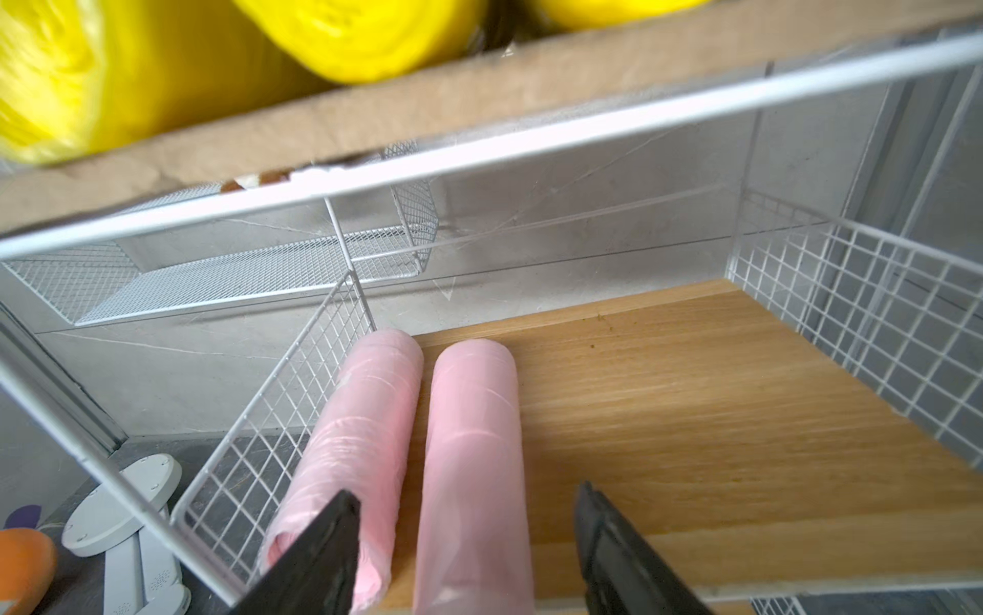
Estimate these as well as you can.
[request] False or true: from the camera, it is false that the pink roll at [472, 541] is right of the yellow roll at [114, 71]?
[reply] false
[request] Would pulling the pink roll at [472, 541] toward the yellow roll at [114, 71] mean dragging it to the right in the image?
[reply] no
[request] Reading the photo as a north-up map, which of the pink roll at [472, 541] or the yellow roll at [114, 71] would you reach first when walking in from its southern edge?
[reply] the pink roll
